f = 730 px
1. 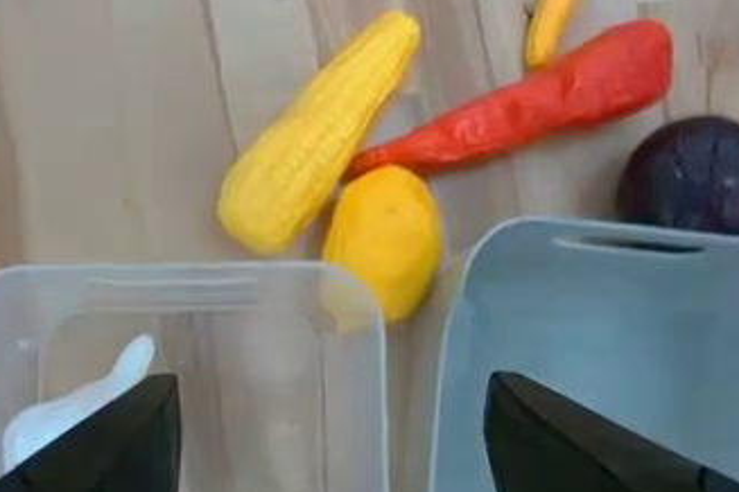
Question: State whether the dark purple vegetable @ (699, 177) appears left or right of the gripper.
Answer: right

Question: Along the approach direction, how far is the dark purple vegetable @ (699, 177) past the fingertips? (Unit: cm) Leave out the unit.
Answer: 18.6

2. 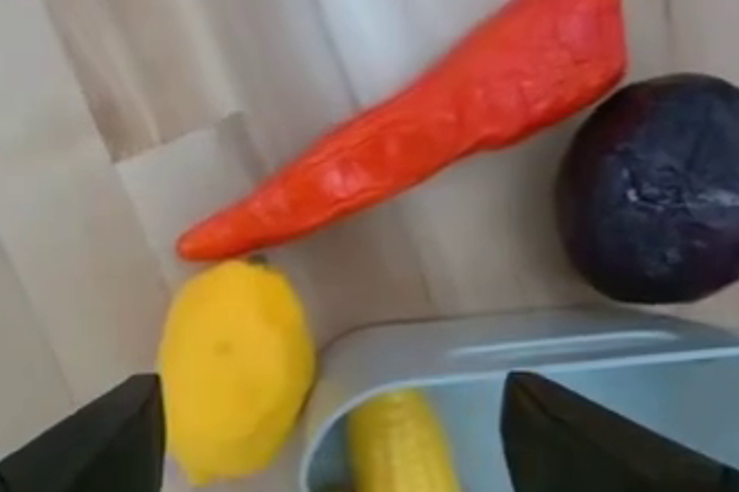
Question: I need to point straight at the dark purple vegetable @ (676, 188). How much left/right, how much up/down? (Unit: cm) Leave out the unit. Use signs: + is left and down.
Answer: (-9.4, -1.4)

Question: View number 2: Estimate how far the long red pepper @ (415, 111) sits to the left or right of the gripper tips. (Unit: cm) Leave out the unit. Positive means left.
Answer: -3.1

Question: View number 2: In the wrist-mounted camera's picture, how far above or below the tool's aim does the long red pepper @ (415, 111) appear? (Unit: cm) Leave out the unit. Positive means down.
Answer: -2.9

